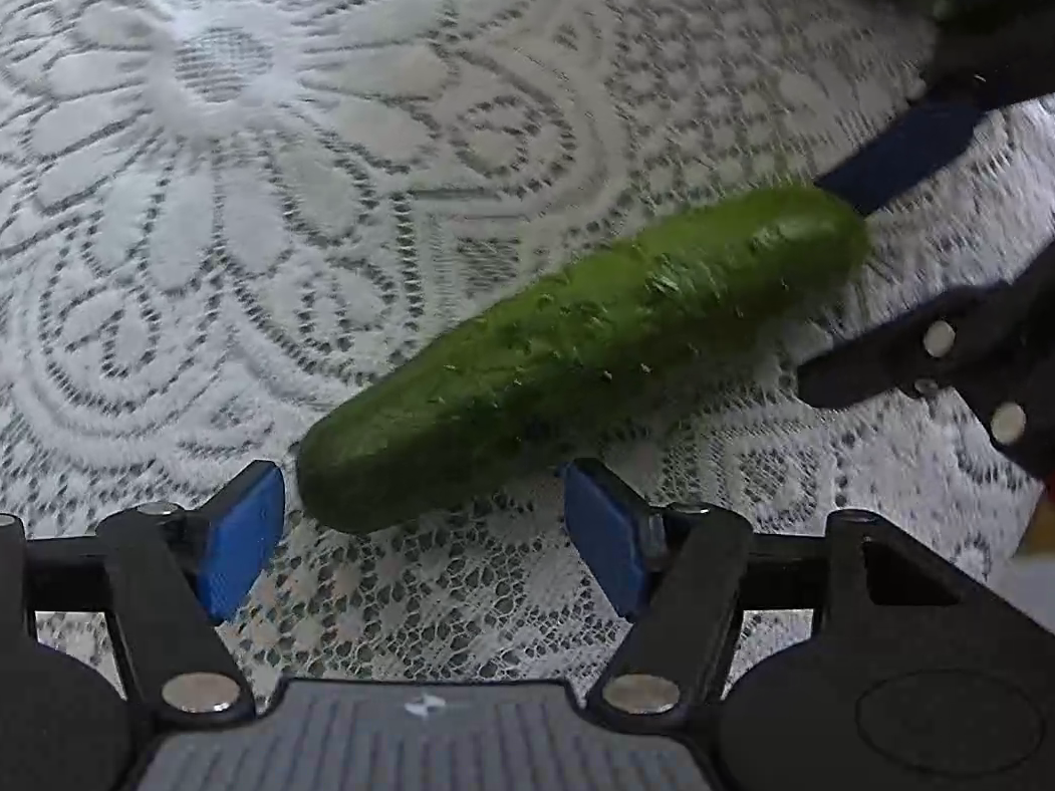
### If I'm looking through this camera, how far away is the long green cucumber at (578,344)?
15.6 cm or so.

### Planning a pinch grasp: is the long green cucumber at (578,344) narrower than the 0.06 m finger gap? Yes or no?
Yes.

